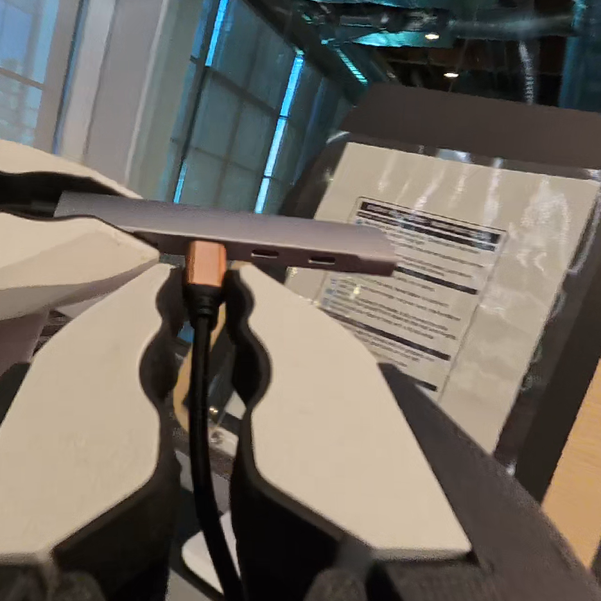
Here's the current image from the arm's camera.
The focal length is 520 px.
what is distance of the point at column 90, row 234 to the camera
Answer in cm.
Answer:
13.0 cm
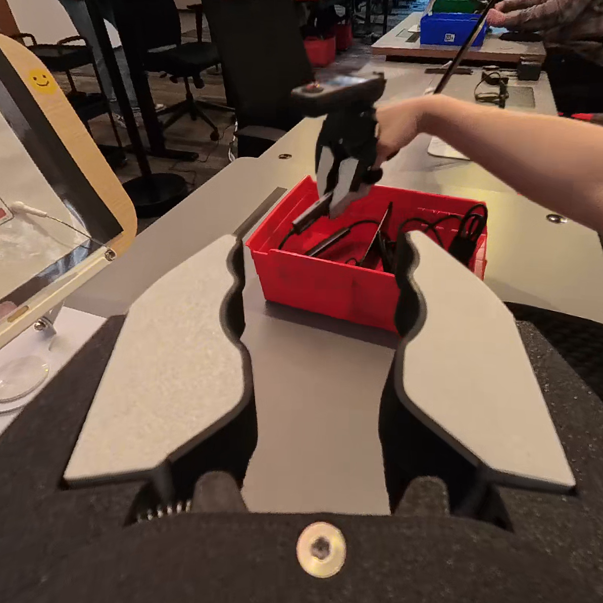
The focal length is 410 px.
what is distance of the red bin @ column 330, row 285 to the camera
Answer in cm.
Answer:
50.5 cm
